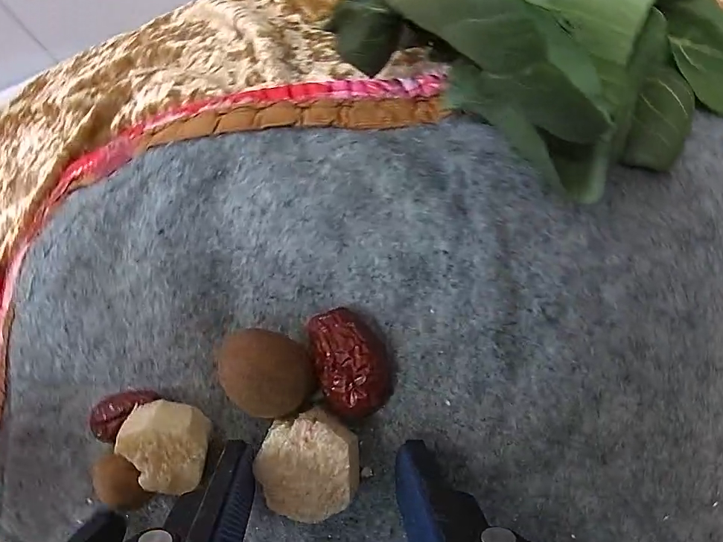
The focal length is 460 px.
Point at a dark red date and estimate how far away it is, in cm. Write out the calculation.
Pixel: (349, 356)
Opposite edges: (333, 309), (368, 415)
Span in pixels = √((368 − 333)² + (415 − 309)²) = 112 px
Real span ≈ 2.9 cm
Depth = focal length × real span ÷ span in pixels = 460 × 2.9 ÷ 112 = 11.9 cm
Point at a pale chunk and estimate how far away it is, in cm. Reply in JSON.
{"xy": [163, 437], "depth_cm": 11.8}
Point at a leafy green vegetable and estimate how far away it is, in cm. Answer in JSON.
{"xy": [664, 108], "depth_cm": 9.1}
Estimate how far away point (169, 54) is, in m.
0.20
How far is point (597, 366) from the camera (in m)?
0.10
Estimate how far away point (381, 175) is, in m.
0.13
